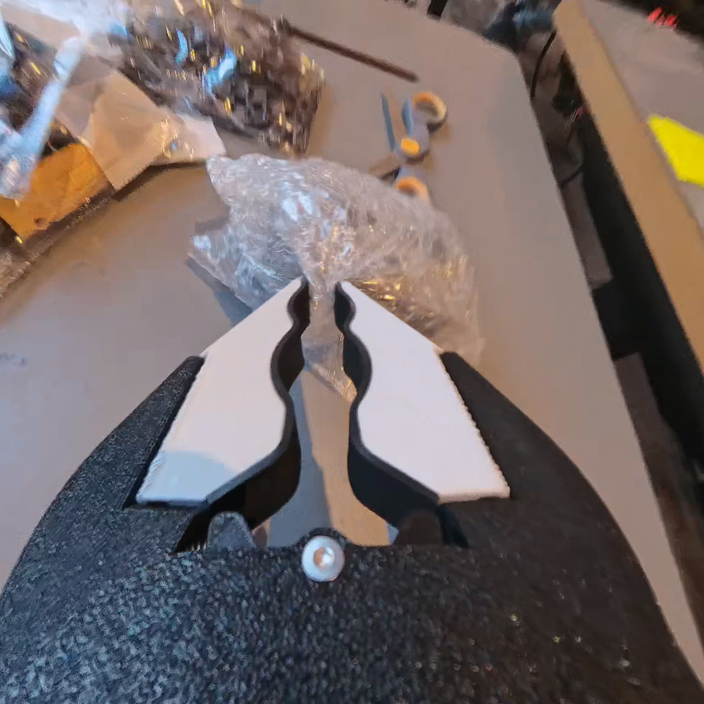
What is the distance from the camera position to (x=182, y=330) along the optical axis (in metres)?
0.194

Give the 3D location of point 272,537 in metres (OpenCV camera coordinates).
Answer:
(-0.037, 0.083, 0.174)

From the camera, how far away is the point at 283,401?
8.4 centimetres

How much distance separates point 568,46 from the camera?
41.1cm

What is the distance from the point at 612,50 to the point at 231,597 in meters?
0.535

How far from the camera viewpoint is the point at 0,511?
14.2 centimetres

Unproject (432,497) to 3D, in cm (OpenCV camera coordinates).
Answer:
(1.3, 2.4, 6.7)

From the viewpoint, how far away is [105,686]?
42mm

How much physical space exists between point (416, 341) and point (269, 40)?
0.324 meters

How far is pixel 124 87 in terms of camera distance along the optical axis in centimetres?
19.1

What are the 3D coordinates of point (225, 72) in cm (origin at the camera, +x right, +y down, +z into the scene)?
(-9.2, -20.1, 24.4)

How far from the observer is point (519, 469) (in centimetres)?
7.3

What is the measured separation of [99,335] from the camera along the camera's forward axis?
178 mm

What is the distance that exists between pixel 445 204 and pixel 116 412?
283mm

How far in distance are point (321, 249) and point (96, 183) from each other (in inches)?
5.92

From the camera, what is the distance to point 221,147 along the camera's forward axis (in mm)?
242

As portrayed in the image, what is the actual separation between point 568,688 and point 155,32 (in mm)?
366

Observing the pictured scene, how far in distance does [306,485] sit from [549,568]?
14.2cm
